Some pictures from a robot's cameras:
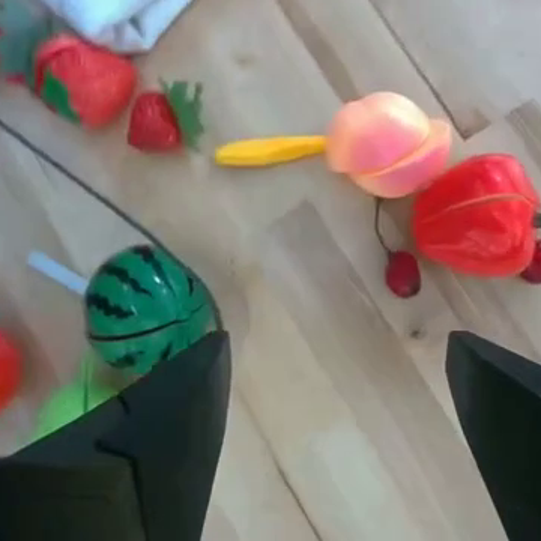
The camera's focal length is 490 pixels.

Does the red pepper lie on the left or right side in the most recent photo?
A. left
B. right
B
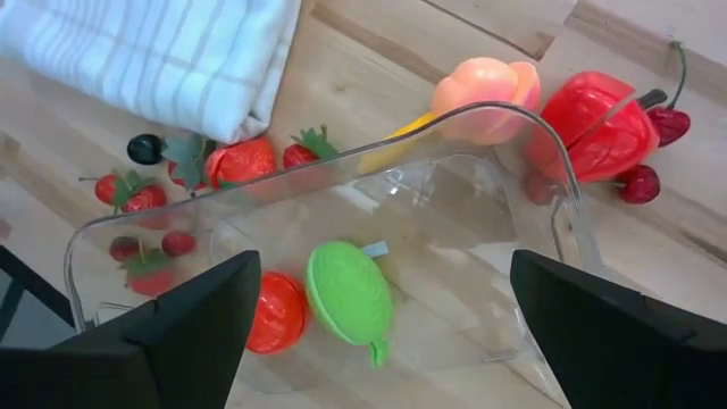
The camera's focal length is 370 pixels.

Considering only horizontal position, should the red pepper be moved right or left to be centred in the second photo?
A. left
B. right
A
